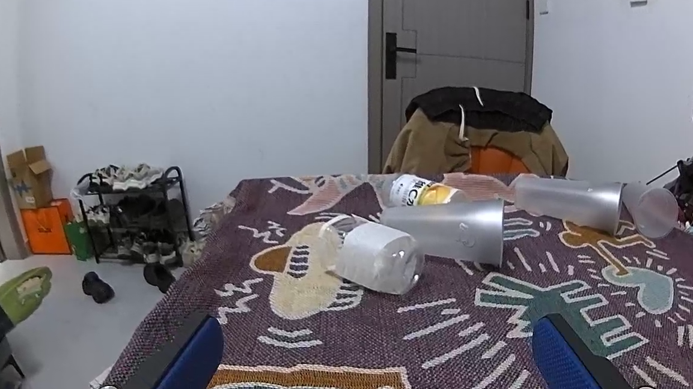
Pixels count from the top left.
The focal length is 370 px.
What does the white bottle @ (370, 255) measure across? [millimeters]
About 67 mm.

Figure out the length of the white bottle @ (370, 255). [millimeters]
About 116 mm.

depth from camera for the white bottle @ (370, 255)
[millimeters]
About 370 mm.

